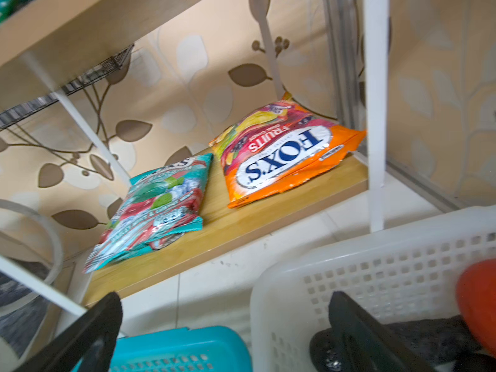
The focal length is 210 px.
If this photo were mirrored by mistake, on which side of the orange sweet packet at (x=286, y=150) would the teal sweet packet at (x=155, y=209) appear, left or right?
right
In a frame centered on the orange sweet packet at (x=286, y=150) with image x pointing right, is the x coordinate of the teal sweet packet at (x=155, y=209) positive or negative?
negative
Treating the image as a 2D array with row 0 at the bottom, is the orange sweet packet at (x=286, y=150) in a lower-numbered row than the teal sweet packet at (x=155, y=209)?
no
